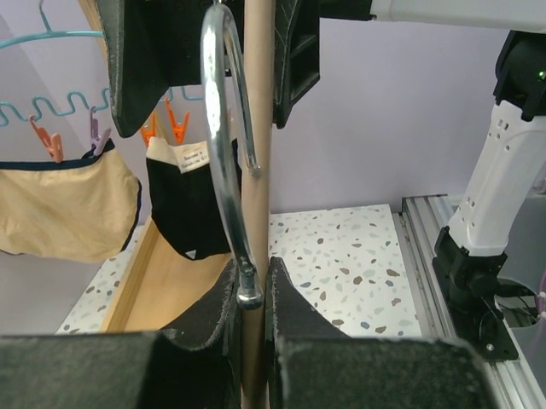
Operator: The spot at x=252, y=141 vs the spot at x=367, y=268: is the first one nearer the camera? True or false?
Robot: true
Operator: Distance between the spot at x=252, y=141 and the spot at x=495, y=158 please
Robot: 37.0 centimeters
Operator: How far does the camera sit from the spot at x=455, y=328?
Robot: 51.3 centimeters
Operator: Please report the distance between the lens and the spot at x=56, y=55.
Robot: 65.3 centimeters
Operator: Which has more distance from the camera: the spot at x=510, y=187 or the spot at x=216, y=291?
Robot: the spot at x=510, y=187
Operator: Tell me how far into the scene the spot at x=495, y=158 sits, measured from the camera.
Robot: 37.8 centimeters
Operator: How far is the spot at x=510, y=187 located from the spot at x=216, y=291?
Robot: 40.7 centimeters
